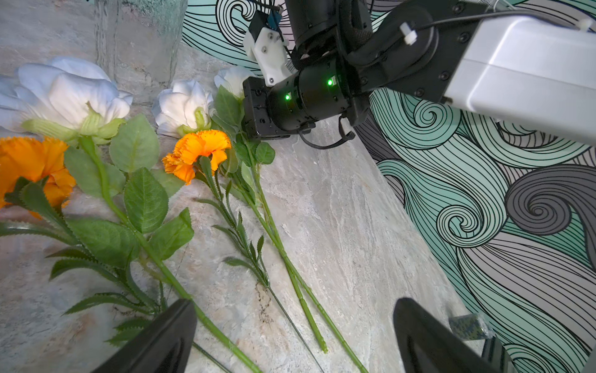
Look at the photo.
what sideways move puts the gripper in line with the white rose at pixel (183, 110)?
Left by 5.2 inches
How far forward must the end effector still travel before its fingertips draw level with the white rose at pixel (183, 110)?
8.0 inches
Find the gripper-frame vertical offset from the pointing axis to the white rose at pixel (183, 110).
Up by 2.1 inches
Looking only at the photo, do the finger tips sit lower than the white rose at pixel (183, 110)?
Yes
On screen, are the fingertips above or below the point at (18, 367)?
Above
